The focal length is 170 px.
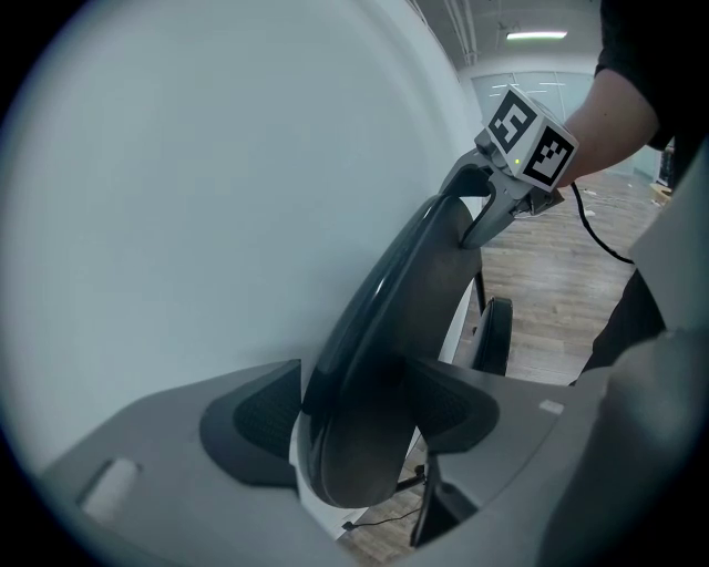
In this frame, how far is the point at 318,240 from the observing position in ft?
0.393

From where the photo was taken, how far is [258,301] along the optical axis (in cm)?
9.1

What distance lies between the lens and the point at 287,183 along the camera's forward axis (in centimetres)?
9.7

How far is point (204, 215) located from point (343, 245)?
3.89 inches

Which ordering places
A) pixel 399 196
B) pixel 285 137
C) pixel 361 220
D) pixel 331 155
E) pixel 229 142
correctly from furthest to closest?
1. pixel 399 196
2. pixel 361 220
3. pixel 331 155
4. pixel 285 137
5. pixel 229 142

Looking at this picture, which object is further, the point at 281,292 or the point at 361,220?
the point at 361,220

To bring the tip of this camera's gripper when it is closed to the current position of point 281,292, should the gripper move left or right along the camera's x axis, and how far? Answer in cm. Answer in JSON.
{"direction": "left", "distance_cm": 5.3}

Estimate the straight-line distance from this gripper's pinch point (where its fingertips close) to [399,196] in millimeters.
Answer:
181

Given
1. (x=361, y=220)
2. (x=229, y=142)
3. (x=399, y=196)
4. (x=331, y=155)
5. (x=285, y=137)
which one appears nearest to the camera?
(x=229, y=142)

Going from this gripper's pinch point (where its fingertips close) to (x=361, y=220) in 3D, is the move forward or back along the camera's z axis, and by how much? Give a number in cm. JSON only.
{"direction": "forward", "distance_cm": 4.0}

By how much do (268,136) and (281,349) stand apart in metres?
0.142

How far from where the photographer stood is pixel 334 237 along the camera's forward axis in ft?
0.425

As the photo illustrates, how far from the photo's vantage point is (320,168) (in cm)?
11.4

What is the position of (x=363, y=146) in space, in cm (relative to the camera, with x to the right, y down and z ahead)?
(1.2, -13.7, 14.5)

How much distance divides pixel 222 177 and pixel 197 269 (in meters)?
0.051

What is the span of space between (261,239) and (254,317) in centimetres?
4.6

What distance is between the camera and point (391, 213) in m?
0.179

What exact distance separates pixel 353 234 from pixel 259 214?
0.262 feet

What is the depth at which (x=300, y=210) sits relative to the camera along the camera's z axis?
107mm

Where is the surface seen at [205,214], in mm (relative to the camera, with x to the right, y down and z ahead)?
(-75, -34, 66)

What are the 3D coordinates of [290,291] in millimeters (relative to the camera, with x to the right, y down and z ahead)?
(-41, 8, 106)

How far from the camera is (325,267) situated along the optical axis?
125mm

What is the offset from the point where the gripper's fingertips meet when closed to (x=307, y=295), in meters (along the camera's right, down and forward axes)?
(-0.040, -0.043, 0.006)

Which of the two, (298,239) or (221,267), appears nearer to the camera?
(221,267)

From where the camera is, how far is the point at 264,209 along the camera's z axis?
8.9cm

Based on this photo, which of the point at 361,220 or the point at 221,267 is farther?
the point at 361,220

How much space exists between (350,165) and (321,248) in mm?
85
